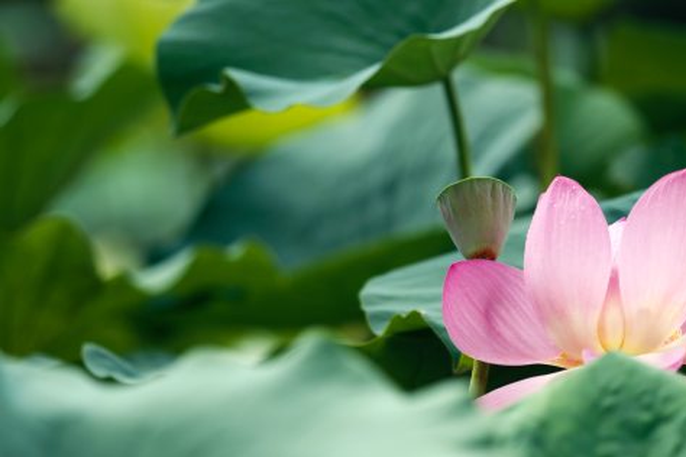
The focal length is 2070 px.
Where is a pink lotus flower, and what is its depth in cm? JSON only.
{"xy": [617, 291], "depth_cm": 109.0}
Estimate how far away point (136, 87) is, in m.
1.95
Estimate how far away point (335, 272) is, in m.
1.71
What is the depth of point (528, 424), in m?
0.95
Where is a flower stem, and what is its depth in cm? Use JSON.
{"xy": [544, 96], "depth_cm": 178.8}
